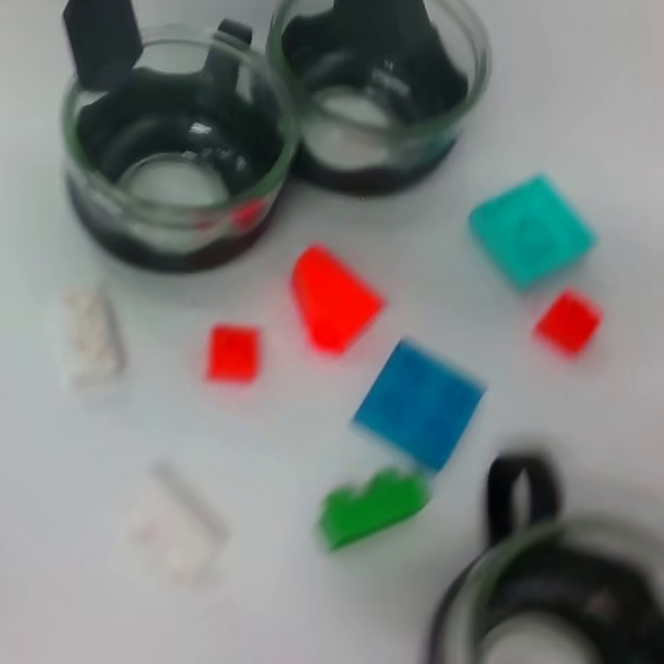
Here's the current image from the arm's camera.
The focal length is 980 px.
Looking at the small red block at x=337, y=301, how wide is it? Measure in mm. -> ~30 mm
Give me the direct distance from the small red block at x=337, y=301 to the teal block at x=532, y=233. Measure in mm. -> ~81 mm
